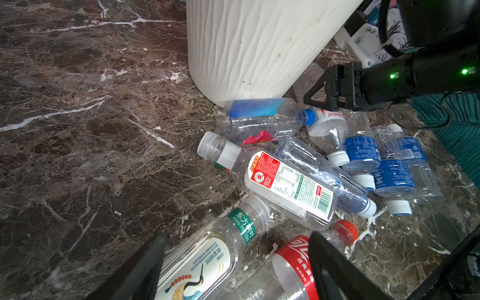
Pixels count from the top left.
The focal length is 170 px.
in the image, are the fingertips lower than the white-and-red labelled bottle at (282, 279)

No.

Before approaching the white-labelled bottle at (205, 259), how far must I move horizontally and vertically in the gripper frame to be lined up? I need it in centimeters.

Move the gripper 2.8 centimeters left and 8.5 centimeters down.

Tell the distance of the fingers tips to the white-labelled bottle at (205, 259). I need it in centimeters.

That's about 9.9 centimeters.

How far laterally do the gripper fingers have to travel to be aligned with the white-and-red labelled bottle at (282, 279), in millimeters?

57 millimeters right, more or less.

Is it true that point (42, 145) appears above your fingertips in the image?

Yes.

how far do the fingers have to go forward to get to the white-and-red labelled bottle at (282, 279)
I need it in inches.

Close to 1.9 inches.

